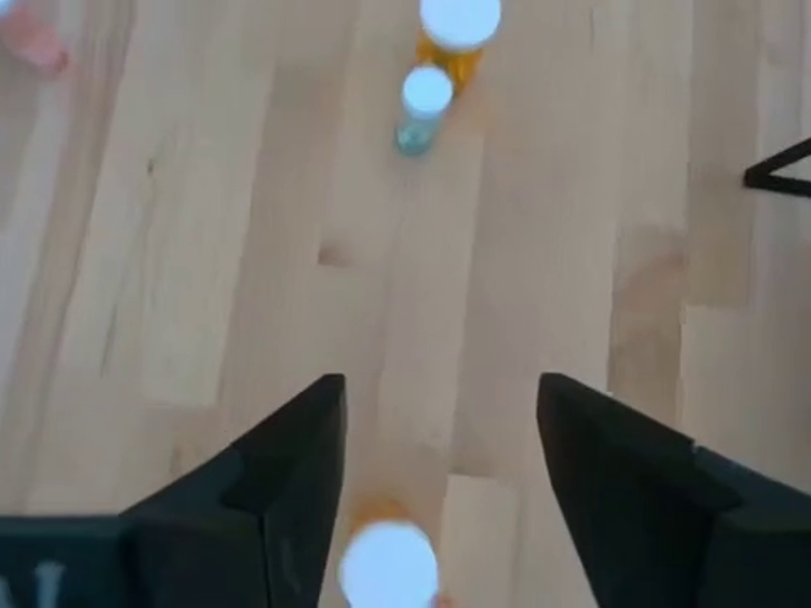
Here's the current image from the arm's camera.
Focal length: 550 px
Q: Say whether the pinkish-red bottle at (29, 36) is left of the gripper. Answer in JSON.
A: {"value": true}
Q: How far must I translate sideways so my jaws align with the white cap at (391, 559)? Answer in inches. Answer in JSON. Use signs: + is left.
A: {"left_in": 0.4}
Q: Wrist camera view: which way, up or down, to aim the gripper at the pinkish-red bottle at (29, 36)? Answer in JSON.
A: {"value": "up"}
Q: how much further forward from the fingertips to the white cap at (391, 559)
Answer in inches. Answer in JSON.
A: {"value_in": 3.8}
